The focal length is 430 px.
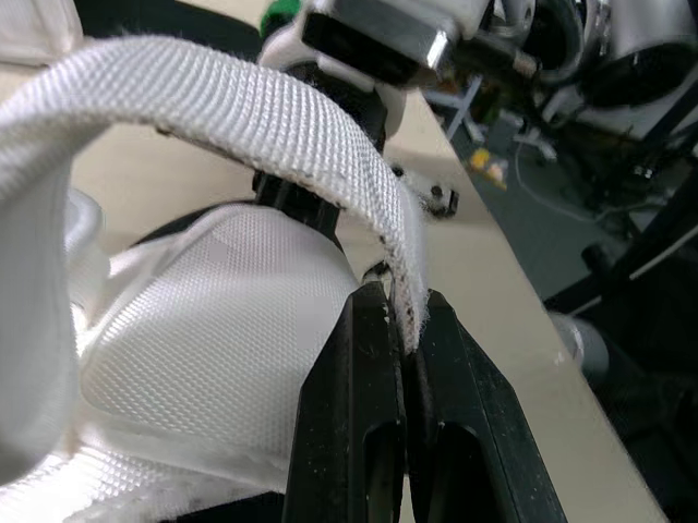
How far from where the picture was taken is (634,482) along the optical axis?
0.198m

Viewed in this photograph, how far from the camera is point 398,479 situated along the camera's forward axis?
0.062 meters

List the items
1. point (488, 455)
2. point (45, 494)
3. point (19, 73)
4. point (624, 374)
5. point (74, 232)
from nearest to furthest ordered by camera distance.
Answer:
point (488, 455) < point (45, 494) < point (74, 232) < point (19, 73) < point (624, 374)

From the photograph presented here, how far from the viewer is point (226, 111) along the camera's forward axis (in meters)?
0.058

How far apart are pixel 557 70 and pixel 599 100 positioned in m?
0.041

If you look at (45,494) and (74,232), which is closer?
(45,494)

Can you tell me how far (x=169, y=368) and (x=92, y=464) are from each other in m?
0.022

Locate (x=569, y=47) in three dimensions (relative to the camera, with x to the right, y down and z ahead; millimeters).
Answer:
(122, -119, 235)

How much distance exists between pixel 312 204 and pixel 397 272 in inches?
3.66

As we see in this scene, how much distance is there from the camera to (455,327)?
0.233 ft

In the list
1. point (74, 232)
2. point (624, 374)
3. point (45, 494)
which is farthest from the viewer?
point (624, 374)

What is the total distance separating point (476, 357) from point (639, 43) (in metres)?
0.254

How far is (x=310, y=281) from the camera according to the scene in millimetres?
128

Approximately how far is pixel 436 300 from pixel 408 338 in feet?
0.035

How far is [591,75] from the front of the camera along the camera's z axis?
9.90 inches

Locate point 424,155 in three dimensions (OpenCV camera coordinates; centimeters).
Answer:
(5.8, -8.2, 33.0)

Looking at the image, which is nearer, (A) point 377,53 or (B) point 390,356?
(B) point 390,356

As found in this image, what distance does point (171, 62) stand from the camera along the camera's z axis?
61mm

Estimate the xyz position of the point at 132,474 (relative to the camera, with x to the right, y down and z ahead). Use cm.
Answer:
(-4.0, 4.0, 7.9)

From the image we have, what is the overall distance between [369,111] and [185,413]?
0.388ft

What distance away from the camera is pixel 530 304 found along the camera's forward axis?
0.253m

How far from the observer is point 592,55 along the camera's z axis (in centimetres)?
24.0

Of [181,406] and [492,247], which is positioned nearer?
[181,406]
